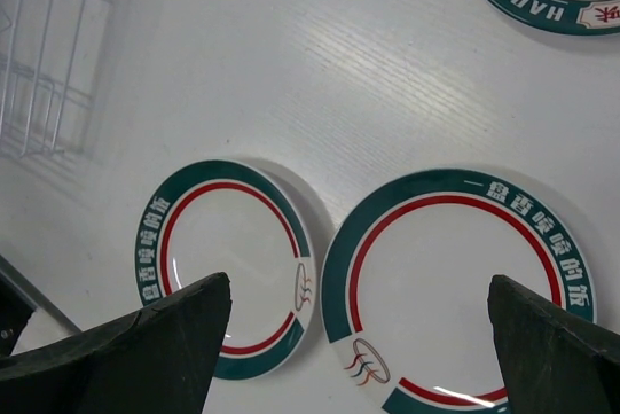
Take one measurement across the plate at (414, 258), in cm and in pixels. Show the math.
Actual size ≈ 19.5 cm
Edges: (372, 398), (528, 192)
Size in pixels = sqrt((528 - 372)^2 + (398 - 192)^2) = 258 px
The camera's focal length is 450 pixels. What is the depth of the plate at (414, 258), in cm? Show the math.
Distance = focal length * actual size / size in pixels = 450 * 19.5 / 258 = 34.0 cm
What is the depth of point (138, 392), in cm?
9.2
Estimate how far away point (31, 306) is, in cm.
51.7
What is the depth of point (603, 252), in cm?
30.0
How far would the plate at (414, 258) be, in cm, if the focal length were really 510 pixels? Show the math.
Distance = focal length * actual size / size in pixels = 510 * 19.5 / 258 = 38.5 cm
